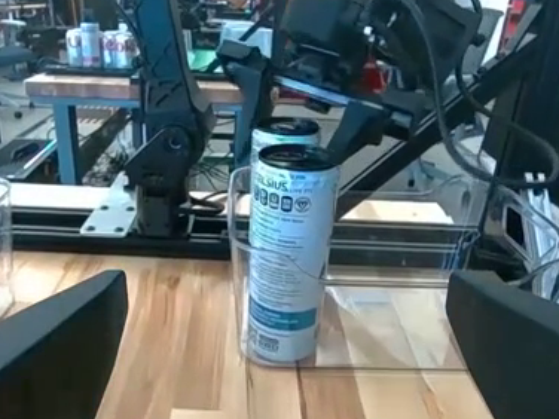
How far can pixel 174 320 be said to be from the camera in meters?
0.408

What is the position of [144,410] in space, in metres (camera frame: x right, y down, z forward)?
(-0.091, 0.135, 0.317)

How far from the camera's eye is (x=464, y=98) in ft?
1.492

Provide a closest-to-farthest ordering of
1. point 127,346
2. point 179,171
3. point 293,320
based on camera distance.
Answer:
point 293,320
point 127,346
point 179,171

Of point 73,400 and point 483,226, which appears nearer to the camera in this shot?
point 73,400

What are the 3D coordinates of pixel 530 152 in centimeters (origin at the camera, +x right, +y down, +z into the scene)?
(23.7, -5.4, 47.0)

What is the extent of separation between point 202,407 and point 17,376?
28.4 centimetres

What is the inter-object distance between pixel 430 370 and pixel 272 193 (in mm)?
194

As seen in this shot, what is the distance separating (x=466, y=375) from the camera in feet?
1.229

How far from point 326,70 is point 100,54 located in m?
1.403

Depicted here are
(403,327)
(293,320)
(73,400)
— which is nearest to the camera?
(73,400)

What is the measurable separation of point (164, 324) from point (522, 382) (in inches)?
13.85

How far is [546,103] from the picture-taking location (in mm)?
448

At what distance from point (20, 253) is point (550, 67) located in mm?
539

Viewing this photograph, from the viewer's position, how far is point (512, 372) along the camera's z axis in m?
0.087

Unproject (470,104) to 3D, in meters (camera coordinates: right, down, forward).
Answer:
(0.175, -0.096, 0.453)

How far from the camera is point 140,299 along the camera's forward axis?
43.1 cm

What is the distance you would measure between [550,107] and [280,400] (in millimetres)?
352

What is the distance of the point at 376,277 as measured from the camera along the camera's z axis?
0.497 metres

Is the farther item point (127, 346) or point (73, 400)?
point (127, 346)

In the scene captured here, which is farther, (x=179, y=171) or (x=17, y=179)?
(x=17, y=179)

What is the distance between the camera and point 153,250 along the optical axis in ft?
1.630

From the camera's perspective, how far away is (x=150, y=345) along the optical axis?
1.233ft
